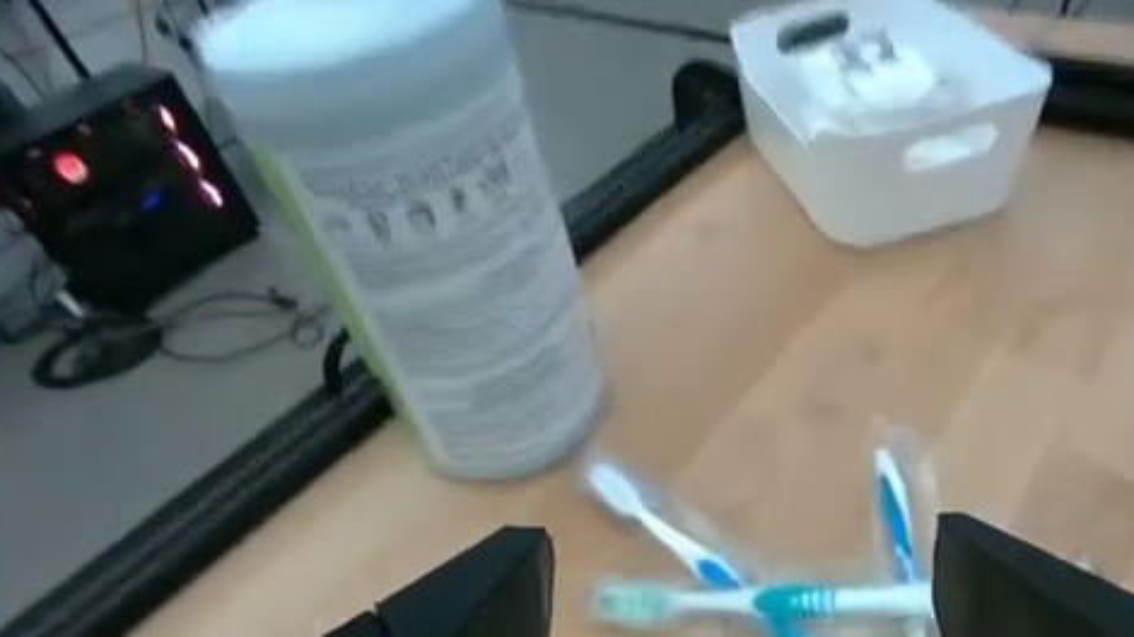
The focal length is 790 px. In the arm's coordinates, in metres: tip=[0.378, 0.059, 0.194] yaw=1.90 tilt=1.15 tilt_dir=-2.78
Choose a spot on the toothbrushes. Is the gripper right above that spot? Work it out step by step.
Toothbrushes: at (787, 604)
Where the gripper would land: below the image
Gap right in the image ~ 0.020 m
Gap up in the image ~ 0.101 m
Image right, in the arm's axes = (cos(yaw), sin(yaw)) = (cos(1.90), sin(1.90)) = (-0.323, 0.946)
Image up, in the arm's axes = (-sin(yaw), cos(yaw)) = (-0.946, -0.323)
Move = gap right * image right + gap up * image up = 0.020 * (-0.323, 0.946) + 0.101 * (-0.946, -0.323) = (-0.102, -0.014) m
Target = tip + move = (0.378, 0.059) + (-0.102, -0.014) = (0.276, 0.045) m
Length of the move = sqrt((-0.102)**2 + (-0.014)**2) = 0.103 m
Lined up (within 0.02 m)? 0.103 >= 0.02, so no
